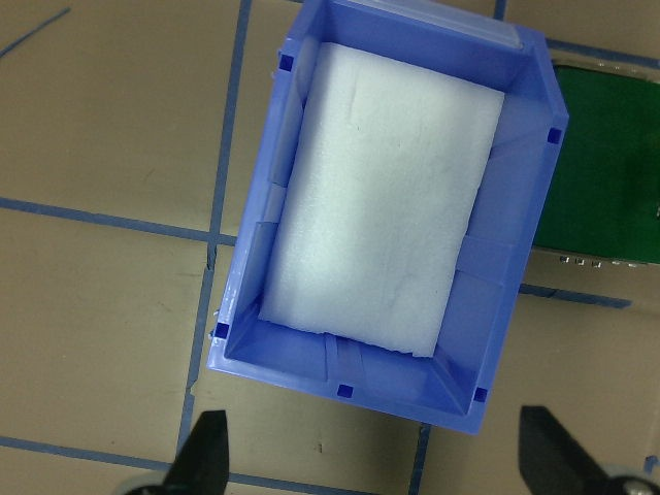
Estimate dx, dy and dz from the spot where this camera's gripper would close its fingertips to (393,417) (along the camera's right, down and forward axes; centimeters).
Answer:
(4.9, 11.3, 32.5)

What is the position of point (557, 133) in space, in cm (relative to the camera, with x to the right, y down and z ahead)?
(15.6, -8.0, 33.2)

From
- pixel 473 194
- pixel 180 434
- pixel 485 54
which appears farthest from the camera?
pixel 180 434

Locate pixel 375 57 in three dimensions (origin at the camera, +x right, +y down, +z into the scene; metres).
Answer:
(0.039, -0.172, 0.428)

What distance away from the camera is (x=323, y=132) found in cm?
43.1

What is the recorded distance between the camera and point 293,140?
40.3 cm

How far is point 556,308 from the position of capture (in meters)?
0.481

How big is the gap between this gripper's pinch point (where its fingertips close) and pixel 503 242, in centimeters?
23.7

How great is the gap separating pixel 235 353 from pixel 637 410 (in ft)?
1.380

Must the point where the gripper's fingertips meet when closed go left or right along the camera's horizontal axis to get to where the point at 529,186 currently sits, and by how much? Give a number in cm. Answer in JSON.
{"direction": "right", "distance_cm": 12.7}

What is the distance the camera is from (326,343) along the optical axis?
423 mm

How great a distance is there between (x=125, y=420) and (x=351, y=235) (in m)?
0.293

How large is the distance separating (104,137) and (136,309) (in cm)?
16.9

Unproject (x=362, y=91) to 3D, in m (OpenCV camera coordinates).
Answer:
(0.027, -0.142, 0.430)

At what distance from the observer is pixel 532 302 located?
48.0 cm

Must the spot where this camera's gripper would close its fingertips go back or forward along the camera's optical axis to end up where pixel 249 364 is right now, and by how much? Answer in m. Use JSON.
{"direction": "forward", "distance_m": 0.178}

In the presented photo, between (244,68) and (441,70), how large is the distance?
18.4 cm

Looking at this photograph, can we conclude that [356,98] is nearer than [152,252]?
Yes

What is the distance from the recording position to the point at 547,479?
12.7 centimetres

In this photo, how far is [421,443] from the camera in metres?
0.487

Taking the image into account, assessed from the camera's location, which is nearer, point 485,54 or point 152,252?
point 485,54

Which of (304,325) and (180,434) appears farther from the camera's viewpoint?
(180,434)

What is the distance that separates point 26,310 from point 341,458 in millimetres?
346

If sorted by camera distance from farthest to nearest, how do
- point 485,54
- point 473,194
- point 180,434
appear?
point 180,434
point 473,194
point 485,54

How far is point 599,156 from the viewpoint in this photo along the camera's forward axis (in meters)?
0.399

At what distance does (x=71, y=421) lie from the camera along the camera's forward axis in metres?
0.477

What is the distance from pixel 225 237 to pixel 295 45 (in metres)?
0.210
